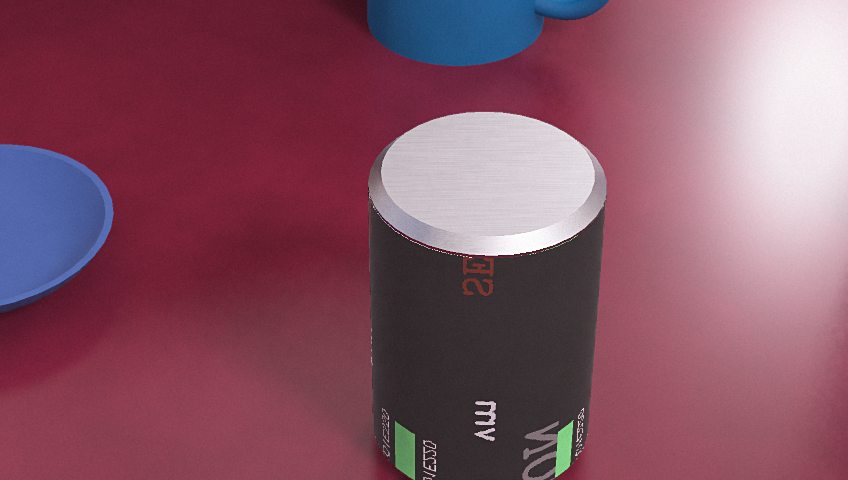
The spot at x=377, y=164 and the spot at x=680, y=194: which is further from the camera?
A) the spot at x=680, y=194
B) the spot at x=377, y=164
Answer:
A
How much further from the lens than the can located at x=484, y=297 is the spot at x=126, y=96?
A) 250 millimeters
B) 136 millimeters
Answer:
A
What's the depth of the spot at x=463, y=290 in this frame?
A) 539 millimeters
B) 259 millimeters
Answer:
A
